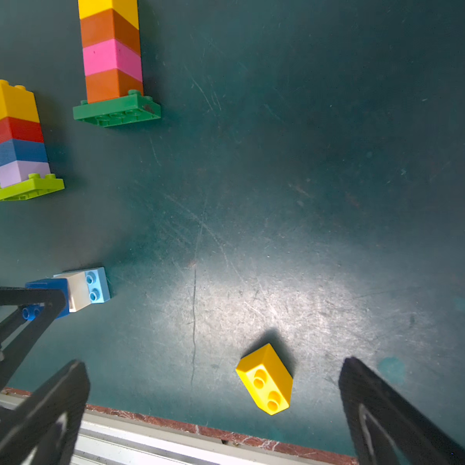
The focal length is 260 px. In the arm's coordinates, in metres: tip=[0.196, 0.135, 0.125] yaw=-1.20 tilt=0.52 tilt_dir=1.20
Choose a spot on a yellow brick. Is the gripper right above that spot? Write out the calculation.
Yellow brick: pixel (262, 372)
Where the gripper would land: (268, 280)
Error right in the image ≈ 0.003 m
Error up in the image ≈ -0.054 m
Image right, in the arm's axes = (cos(yaw), sin(yaw)) = (cos(-1.20), sin(-1.20)) = (0.362, -0.932)
Image up, in the arm's axes = (-sin(yaw), cos(yaw)) = (0.932, 0.362)
Move = error right × image right + error up × image up = 0.003 × (0.362, -0.932) + (-0.054) × (0.932, 0.362) = (-0.049, -0.022) m
Target = tip + move = (0.196, 0.135) + (-0.049, -0.022) = (0.147, 0.113) m
Length of the move = √((-0.049)² + (-0.022)²) = 0.054 m
Lined up (within 0.02 m)? 0.054 ≥ 0.02, so no
